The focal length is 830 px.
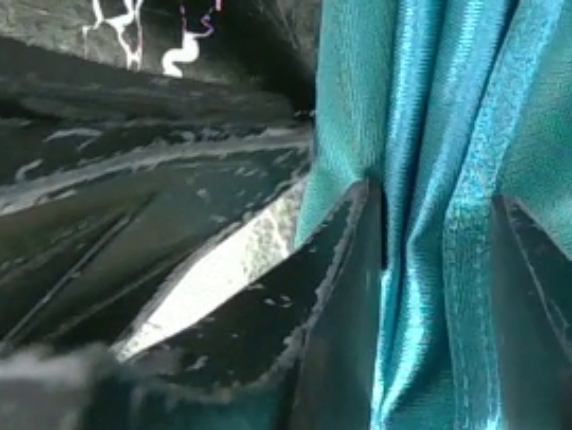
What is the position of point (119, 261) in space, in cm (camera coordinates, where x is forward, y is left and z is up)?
(14.2, 2.6, -0.7)

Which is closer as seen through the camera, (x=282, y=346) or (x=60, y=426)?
(x=60, y=426)

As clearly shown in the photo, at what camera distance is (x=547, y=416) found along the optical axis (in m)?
0.08

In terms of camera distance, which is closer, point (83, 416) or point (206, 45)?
point (83, 416)

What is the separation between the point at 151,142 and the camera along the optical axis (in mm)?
126

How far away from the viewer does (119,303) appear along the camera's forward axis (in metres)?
0.15

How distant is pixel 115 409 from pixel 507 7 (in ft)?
0.31

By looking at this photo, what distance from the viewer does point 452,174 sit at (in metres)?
0.14

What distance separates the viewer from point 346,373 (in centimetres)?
10.3

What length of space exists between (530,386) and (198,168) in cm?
6.6

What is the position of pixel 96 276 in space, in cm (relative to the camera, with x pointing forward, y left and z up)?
(14.0, 2.9, -0.9)

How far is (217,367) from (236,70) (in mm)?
92

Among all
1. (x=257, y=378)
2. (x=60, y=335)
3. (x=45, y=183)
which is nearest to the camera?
(x=257, y=378)

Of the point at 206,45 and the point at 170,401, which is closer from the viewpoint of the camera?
the point at 170,401

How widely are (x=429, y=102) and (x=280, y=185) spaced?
3.7 centimetres

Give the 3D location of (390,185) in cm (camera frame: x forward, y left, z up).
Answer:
(14.3, -1.8, 0.5)

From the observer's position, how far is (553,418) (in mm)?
76

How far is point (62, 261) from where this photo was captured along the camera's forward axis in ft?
0.43

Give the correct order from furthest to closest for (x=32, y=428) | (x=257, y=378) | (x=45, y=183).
(x=45, y=183)
(x=257, y=378)
(x=32, y=428)

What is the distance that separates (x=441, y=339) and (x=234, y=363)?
0.08m

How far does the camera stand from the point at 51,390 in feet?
0.13

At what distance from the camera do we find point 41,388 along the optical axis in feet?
0.12
